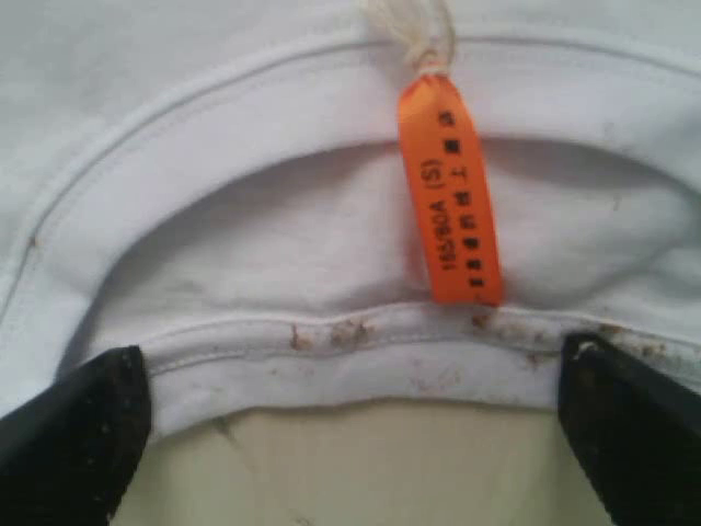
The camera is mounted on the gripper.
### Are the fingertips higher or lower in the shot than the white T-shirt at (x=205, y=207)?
lower

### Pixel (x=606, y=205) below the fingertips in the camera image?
no

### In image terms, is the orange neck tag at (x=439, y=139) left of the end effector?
no

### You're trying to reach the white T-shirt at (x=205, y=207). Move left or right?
left

